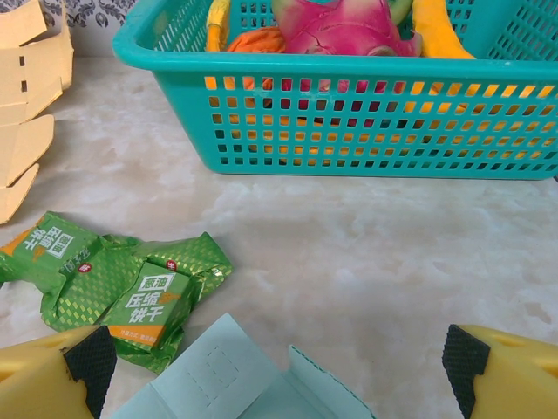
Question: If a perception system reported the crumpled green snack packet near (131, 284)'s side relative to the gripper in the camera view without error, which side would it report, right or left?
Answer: Left

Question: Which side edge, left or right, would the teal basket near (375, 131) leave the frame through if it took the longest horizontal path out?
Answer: Left

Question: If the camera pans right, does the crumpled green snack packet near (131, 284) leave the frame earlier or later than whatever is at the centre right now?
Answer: Earlier

